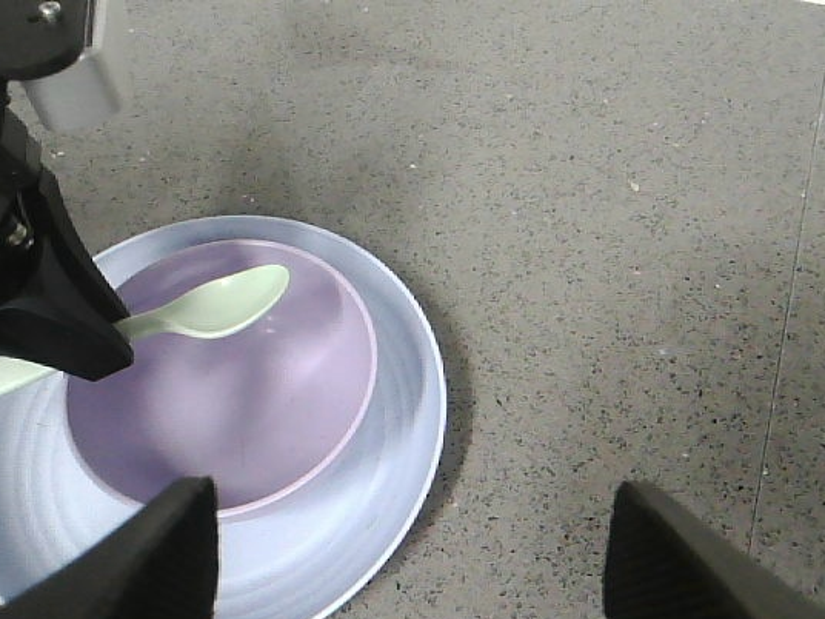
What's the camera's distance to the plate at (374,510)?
About 337 mm from the camera.
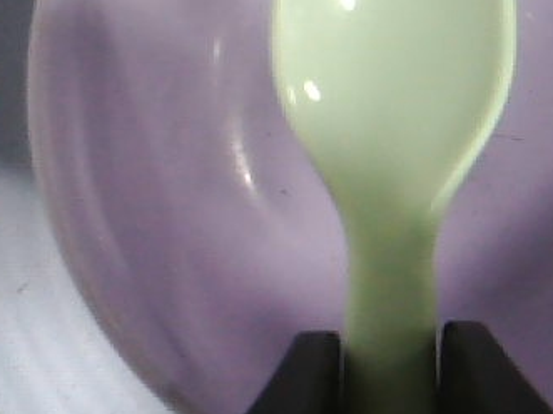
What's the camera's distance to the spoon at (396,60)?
About 121 mm from the camera.
